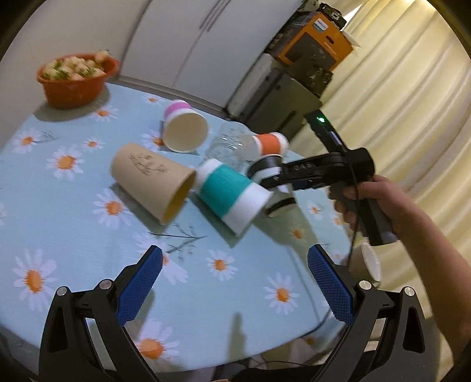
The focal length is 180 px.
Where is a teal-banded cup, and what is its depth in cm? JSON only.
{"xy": [229, 194], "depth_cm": 21.5}
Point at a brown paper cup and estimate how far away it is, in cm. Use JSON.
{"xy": [156, 181], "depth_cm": 16.2}
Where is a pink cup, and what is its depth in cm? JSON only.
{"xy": [185, 127], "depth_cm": 26.0}
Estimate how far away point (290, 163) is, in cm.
23.0
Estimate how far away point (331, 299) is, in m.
0.07
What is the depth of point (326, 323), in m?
0.23
